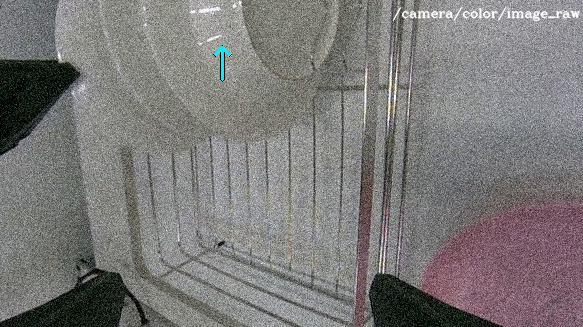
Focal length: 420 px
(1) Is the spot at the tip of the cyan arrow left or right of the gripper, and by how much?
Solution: 0.5 inches to the left
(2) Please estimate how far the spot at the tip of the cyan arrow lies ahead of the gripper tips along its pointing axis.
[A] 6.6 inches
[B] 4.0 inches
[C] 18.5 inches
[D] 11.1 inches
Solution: [A] 6.6 inches
